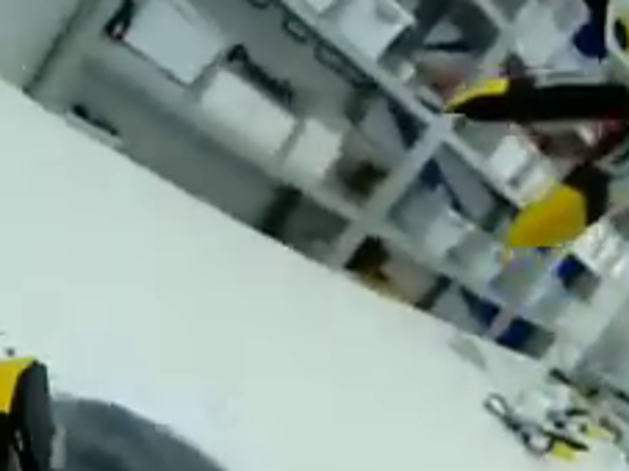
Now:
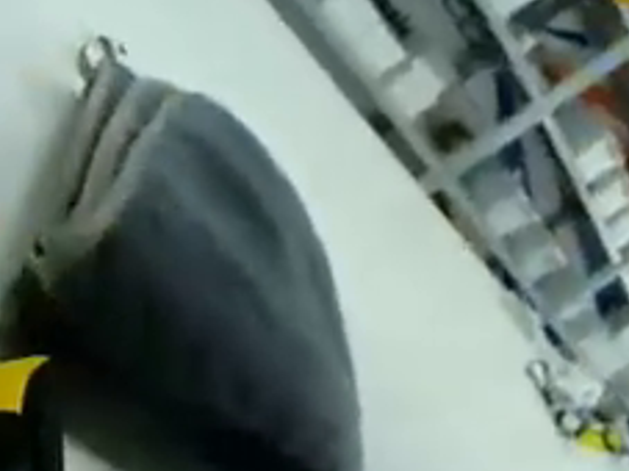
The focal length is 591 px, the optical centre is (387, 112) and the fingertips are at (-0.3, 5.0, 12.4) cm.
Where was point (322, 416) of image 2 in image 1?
out of view
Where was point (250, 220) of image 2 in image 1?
out of view
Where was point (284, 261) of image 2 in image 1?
out of view
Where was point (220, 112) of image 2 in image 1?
[102, 409]
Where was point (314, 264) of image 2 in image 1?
out of view
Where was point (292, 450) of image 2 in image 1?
out of view
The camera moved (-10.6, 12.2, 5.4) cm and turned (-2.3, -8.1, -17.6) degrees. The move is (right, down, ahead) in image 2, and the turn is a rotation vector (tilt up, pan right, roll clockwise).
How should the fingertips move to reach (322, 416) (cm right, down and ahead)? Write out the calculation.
Match in image 1: out of view, so can't triangulate
Estimated depth ~ 19.3 cm
Right of the camera ~ -2.3 cm
Down from the camera ~ 11.0 cm
Offset = (right, down, depth) - fingertips = (-2.3, 11.0, 19.3) - (-0.3, 5.0, 12.4) = (-2.0, 6.0, 6.9) cm
Would closing now pinch that exact spot? no
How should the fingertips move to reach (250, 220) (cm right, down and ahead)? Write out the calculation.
Match in image 1: out of view, so can't triangulate
Estimated depth ~ 24.5 cm
Right of the camera ~ -5.8 cm
Down from the camera ~ 4.6 cm
Offset = (right, down, depth) - fingertips = (-5.8, 4.6, 24.5) - (-0.3, 5.0, 12.4) = (-5.5, -0.4, 12.1) cm
Would closing now pinch that exact spot? no
